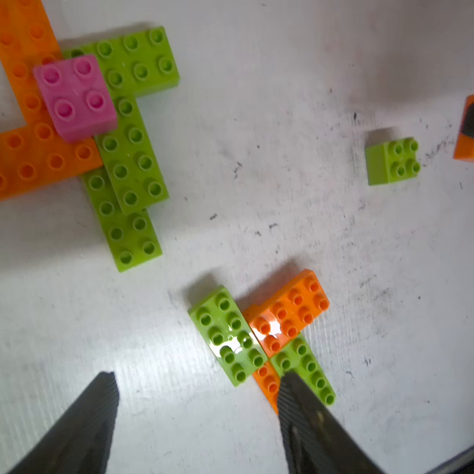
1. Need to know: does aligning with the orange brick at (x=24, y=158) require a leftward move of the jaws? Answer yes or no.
Yes.
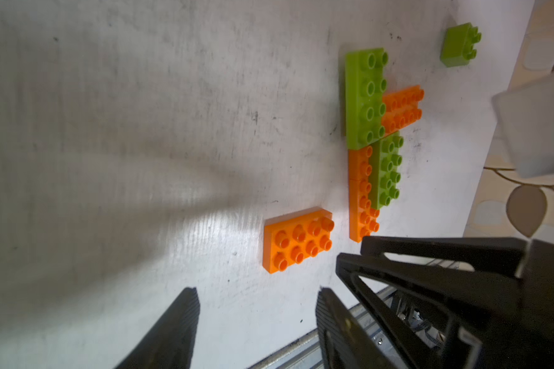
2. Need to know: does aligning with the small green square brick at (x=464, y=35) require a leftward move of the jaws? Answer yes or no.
No.
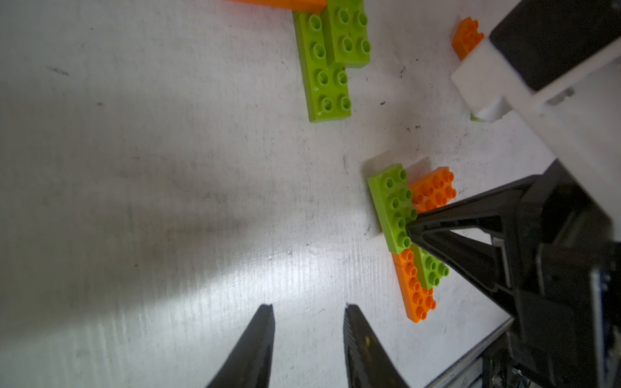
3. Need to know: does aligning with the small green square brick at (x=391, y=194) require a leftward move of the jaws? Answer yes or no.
No.
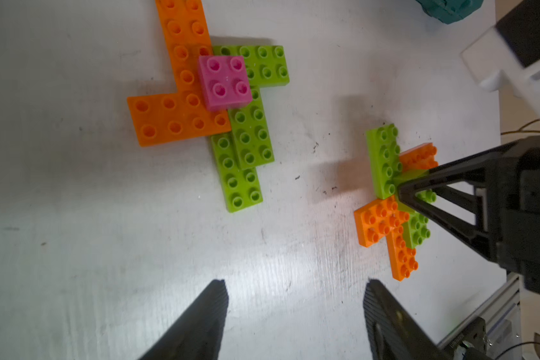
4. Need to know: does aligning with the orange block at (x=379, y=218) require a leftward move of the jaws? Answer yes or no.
No.
